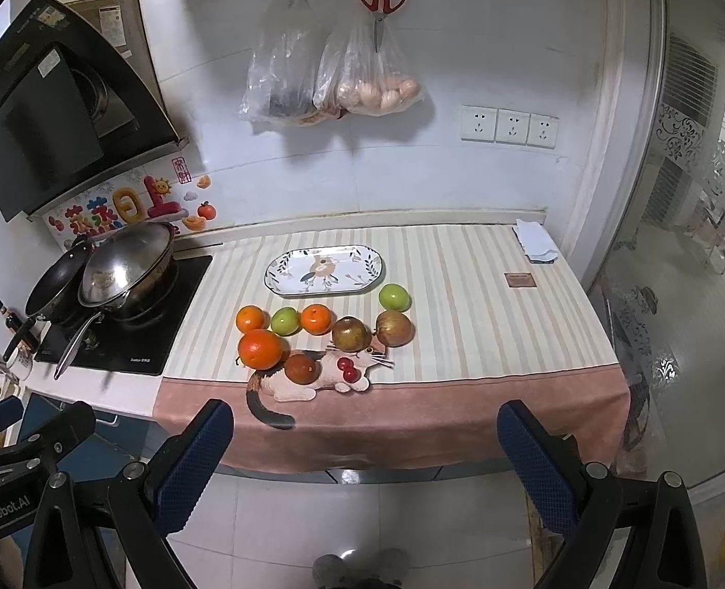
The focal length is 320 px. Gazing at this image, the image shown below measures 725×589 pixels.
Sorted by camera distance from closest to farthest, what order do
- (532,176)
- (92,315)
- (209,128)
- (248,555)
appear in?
(92,315)
(209,128)
(532,176)
(248,555)

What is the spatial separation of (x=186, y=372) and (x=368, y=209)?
0.616 meters

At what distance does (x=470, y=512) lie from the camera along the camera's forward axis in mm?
946

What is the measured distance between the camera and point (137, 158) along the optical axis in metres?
0.592

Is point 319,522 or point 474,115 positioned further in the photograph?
point 319,522

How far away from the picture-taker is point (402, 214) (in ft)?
2.781

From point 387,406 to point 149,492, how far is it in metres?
0.485

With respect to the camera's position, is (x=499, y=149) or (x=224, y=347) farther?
(x=499, y=149)

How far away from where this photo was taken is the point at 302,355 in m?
0.559

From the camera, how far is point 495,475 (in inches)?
40.82

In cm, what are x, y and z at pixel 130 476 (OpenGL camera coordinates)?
(-6.7, -5.1, -6.1)

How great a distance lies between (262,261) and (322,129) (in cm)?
37.7

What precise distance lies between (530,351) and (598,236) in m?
0.445

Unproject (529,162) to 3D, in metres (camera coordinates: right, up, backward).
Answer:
(0.442, 0.356, -0.709)

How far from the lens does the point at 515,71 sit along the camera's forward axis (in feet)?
1.744

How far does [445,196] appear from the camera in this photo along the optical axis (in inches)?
31.85

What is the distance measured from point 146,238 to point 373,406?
0.689 meters

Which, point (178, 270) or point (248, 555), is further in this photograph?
point (248, 555)

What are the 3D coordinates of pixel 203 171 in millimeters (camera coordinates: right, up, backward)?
(-431, 341, -740)

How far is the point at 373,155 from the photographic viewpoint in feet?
2.401

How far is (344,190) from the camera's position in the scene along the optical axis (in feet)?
2.650

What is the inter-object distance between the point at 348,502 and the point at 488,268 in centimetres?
98.2

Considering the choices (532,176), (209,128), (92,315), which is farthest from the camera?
(532,176)
